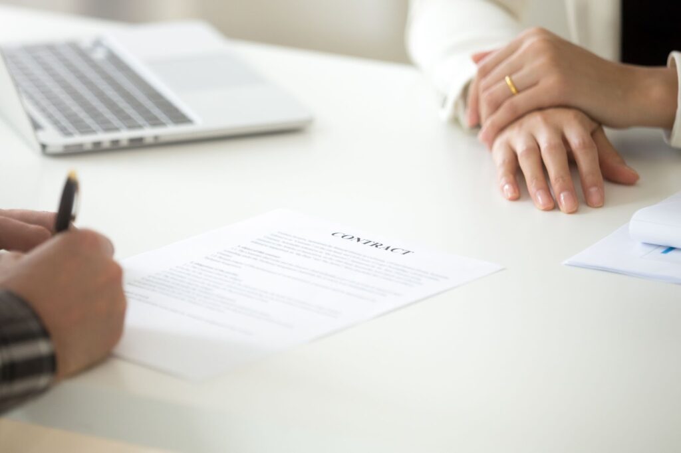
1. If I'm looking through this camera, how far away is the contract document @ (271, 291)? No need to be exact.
38 inches
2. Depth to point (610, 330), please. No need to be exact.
37 inches
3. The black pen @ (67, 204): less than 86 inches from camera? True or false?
true
